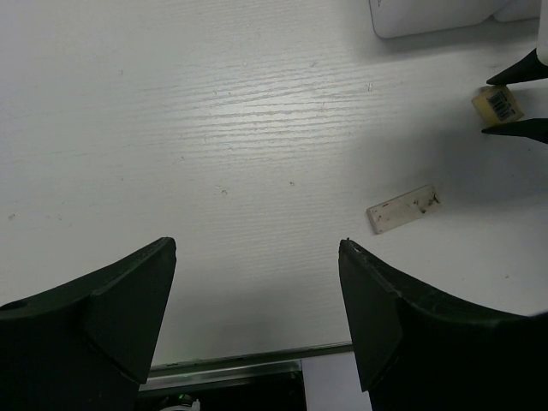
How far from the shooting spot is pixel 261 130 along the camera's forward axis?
10.49 inches

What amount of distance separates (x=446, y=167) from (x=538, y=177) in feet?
0.253

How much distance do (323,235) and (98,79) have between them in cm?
21.7

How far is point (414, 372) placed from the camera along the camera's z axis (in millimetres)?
71

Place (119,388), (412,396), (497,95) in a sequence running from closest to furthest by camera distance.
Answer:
1. (412,396)
2. (119,388)
3. (497,95)

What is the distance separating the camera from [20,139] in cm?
26.4

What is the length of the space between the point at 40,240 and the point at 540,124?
0.364 m

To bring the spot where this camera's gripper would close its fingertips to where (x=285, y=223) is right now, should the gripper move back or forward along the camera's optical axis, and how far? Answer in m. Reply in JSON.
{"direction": "forward", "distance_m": 0.120}

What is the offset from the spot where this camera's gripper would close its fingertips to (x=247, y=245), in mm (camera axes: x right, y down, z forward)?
(-10, 12, 120)

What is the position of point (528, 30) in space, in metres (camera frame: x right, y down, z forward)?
(0.210, -0.143, 0.268)

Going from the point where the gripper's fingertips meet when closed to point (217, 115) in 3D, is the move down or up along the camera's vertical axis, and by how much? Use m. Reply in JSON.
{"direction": "up", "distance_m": 0.091}

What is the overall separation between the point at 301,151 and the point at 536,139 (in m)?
0.155

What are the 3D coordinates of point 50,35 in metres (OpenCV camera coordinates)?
(-0.170, -0.136, 0.261)

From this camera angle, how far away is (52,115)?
0.263 metres

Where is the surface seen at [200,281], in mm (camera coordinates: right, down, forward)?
(-54, 58, 270)

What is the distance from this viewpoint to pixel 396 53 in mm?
266

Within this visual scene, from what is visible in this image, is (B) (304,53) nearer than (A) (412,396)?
No

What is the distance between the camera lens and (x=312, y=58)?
265 millimetres

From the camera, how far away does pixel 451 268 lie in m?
0.273

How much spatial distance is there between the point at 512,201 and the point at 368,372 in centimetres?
24.5

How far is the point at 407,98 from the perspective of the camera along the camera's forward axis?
0.268 meters

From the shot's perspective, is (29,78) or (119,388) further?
(29,78)

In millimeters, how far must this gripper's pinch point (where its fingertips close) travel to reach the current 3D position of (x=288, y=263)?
126

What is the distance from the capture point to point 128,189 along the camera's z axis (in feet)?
0.874

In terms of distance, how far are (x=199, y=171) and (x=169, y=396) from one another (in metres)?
0.181

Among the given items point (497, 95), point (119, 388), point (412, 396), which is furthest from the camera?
point (497, 95)
